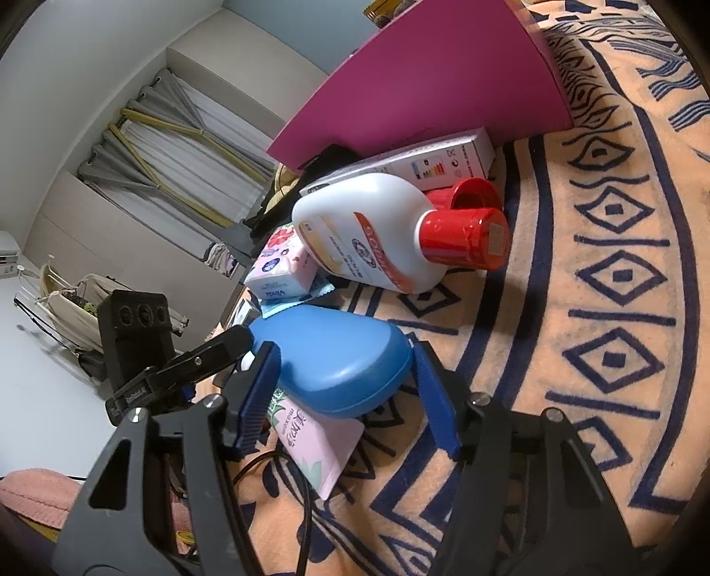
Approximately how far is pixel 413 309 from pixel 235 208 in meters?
2.524

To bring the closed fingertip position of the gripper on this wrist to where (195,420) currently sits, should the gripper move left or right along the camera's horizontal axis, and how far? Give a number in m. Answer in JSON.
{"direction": "left", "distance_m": 0.045}

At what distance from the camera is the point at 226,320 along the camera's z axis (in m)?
0.450

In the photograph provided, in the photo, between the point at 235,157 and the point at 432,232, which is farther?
the point at 235,157

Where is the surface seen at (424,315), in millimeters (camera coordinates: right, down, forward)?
(42, 20, 137)

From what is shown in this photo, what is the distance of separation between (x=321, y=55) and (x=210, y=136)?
4.485 feet

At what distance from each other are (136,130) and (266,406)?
9.483 feet

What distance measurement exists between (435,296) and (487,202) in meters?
0.056

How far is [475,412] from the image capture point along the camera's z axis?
6.6cm

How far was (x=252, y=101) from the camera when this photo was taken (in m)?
1.987

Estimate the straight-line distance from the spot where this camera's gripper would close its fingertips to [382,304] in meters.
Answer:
0.049

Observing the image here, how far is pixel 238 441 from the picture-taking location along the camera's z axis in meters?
0.063

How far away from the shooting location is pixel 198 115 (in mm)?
2008

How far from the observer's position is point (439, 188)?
143mm

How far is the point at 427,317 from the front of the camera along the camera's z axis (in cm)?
13.4

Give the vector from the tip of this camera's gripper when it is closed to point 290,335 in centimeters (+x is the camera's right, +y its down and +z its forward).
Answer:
(-2.9, -0.6, 1.0)

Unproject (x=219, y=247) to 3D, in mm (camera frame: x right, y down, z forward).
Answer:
(-1006, -245, 2044)

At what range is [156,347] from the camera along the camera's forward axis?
20.4cm

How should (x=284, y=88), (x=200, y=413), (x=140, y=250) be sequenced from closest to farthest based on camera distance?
1. (x=200, y=413)
2. (x=140, y=250)
3. (x=284, y=88)

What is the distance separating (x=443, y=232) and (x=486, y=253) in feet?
0.060

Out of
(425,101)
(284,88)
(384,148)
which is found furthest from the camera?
(284,88)

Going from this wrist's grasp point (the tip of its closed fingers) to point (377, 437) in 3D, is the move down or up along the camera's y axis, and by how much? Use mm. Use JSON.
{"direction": "down", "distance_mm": 42}

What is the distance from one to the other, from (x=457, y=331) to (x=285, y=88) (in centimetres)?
274.5

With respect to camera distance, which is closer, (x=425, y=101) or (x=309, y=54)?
(x=425, y=101)

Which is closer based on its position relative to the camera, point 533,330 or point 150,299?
point 533,330

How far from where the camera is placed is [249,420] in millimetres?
73

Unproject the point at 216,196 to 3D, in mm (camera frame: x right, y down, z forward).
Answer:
(-1165, -750, 2238)
